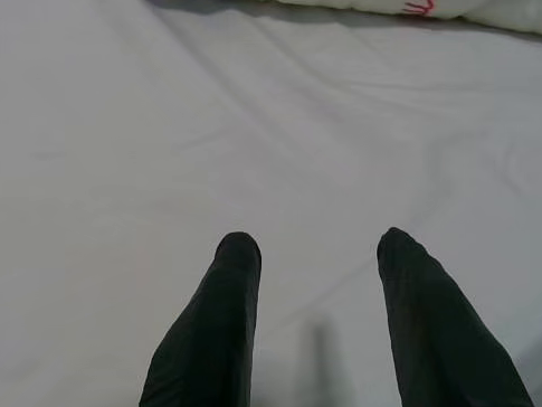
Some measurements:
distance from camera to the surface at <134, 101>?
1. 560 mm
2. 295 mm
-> 2
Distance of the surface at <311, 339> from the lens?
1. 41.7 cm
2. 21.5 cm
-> 2
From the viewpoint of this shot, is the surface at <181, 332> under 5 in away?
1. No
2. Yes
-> 2
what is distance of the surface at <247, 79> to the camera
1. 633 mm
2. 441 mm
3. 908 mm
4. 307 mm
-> 4
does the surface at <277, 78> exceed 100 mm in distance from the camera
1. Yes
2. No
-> 1
